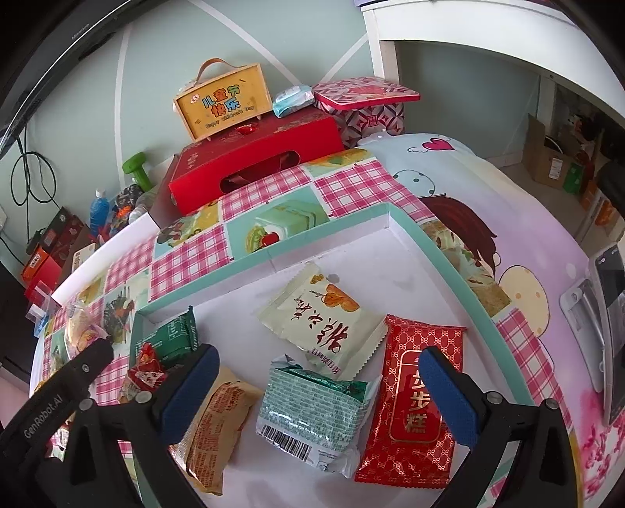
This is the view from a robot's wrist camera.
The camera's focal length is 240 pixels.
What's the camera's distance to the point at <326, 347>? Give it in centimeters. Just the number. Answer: 15.5
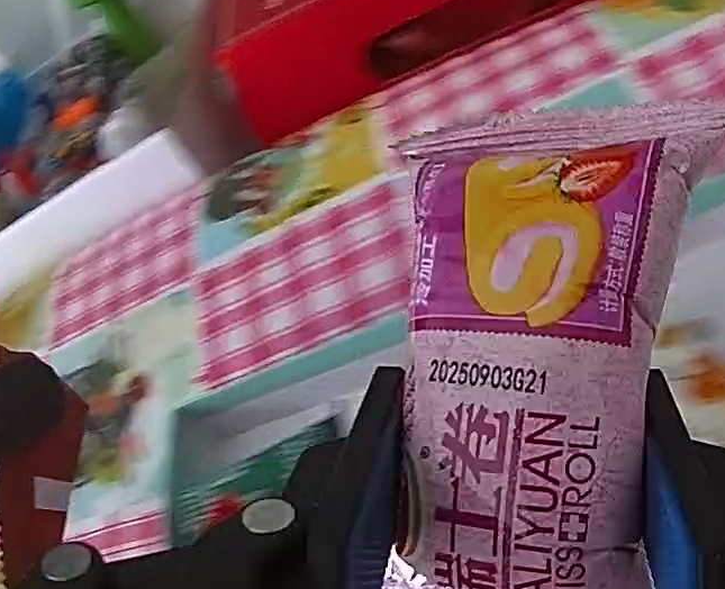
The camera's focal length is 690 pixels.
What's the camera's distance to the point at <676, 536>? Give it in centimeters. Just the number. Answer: 8.4
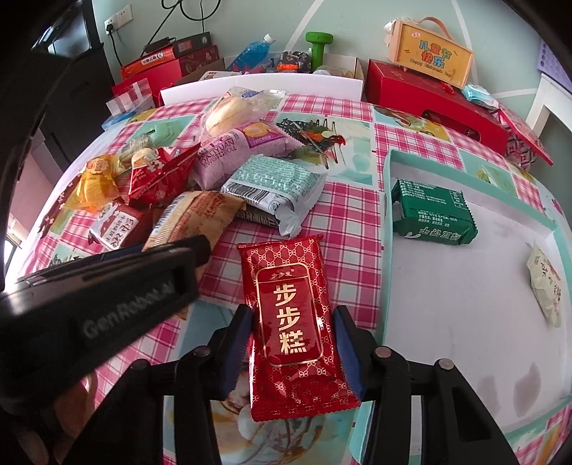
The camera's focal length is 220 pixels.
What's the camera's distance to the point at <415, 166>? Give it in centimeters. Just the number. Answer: 17.3
